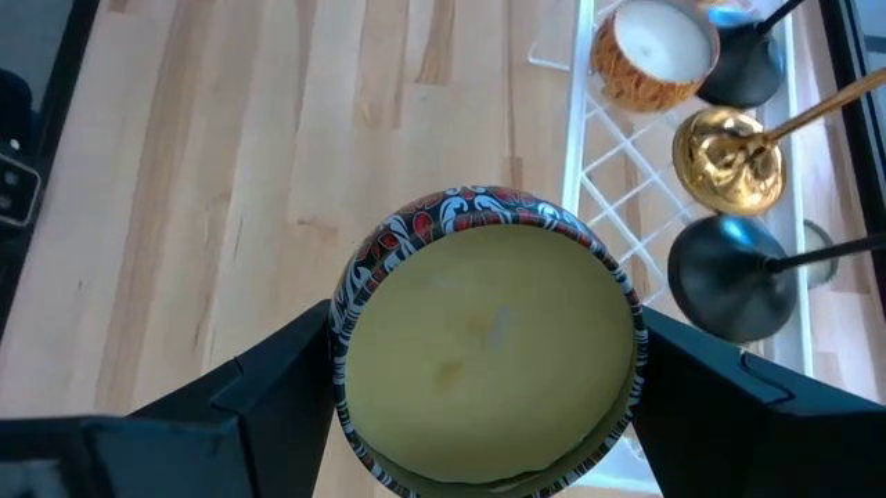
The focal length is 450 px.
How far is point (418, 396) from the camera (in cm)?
9.1
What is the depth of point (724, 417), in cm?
6.9
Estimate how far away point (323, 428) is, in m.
0.089
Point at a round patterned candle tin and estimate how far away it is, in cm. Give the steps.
Location: (487, 339)
Opposite edges: (331, 342), (647, 342)
Size in the image = 647 - 331 = 316 px
True size: about 6.1 cm
Distance from the camera = focal length * true size / size in the image = 450 * 6.1 / 316 = 8.7 cm
